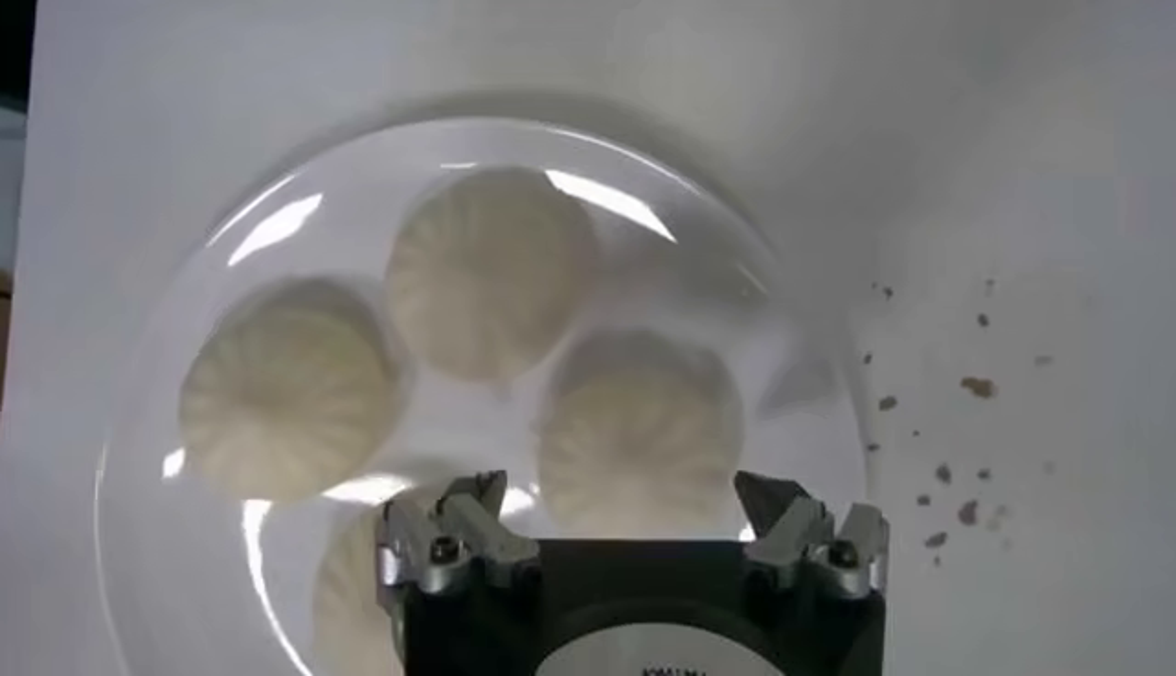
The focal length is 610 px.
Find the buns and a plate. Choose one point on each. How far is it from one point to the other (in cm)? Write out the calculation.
Buns: pixel (487, 267), depth ≈ 23.0 cm
Plate: pixel (223, 239), depth ≈ 24.9 cm
Offset in the image plane ≈ 11.4 cm
Depth offset = 24.9 − 23.0 = 1.9 cm
Straight-line distance = √(offset in the image plane² + depth offset²) = √(11.4² + 1.9²) = 11.6 cm
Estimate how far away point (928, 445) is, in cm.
26.7
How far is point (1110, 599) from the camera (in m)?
0.263
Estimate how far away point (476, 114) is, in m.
0.276
